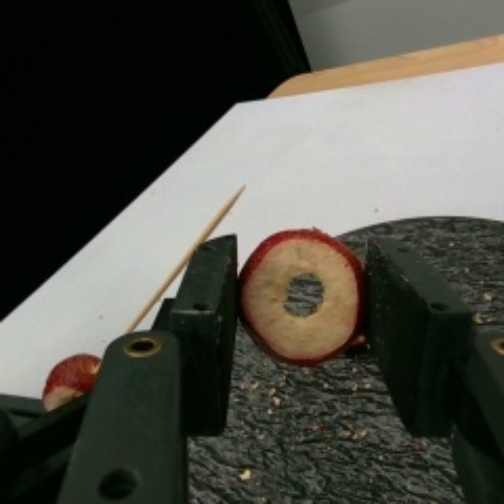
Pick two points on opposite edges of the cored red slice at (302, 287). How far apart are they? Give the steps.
True size ≈ 3.0 cm
Endpoints: (302, 229), (302, 364)
Size in pixels = 364 - 229 = 135 px
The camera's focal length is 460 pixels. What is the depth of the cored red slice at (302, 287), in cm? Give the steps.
Distance = focal length · true size / size in pixels = 460 · 3.0 / 135 = 10.2 cm
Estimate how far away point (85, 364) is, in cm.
20.2
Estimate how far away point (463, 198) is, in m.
0.262
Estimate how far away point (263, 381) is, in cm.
22.2
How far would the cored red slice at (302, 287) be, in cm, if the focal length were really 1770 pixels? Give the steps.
Distance = focal length · true size / size in pixels = 1770 · 3.0 / 135 = 39.3 cm
